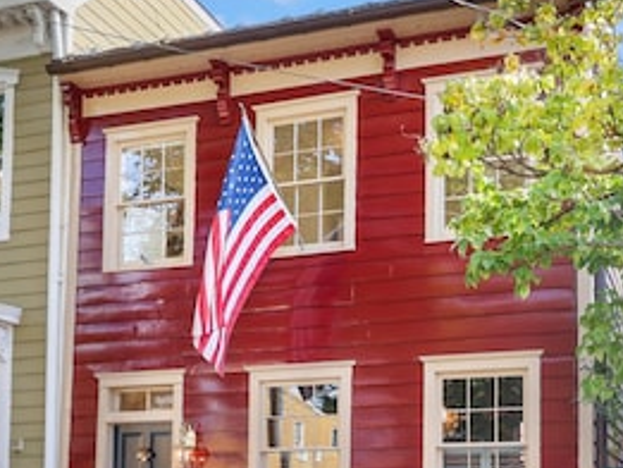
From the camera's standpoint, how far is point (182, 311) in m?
12.8

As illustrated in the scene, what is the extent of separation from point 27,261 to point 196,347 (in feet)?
9.30

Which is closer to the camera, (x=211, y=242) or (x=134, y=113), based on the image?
(x=211, y=242)

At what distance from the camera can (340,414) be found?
1195 centimetres

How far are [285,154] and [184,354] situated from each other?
235 centimetres

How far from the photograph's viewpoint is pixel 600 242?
19.3 feet

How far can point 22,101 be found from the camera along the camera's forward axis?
45.6 ft

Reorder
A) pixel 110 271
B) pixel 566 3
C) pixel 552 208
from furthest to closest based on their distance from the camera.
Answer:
pixel 110 271 → pixel 566 3 → pixel 552 208

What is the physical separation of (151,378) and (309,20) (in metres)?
4.06

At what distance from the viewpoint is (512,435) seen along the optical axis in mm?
11244

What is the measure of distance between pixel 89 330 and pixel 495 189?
7485 millimetres

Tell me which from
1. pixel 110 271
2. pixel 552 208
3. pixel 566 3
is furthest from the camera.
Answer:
pixel 110 271

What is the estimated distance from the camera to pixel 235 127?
42.7 ft

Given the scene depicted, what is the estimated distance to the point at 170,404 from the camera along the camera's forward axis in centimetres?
1288

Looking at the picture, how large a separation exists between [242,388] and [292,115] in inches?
113

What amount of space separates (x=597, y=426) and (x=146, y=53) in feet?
19.8

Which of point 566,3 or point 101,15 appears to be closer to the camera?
point 566,3

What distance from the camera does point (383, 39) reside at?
1219 cm

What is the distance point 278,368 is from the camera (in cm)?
1224

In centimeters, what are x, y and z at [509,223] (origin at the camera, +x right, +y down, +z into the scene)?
(102, -5, 634)

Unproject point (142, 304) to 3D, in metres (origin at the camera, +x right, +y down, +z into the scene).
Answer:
(-1.82, 0.76, 13.08)

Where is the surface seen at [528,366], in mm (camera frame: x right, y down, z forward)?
(1974, 1206, 11131)
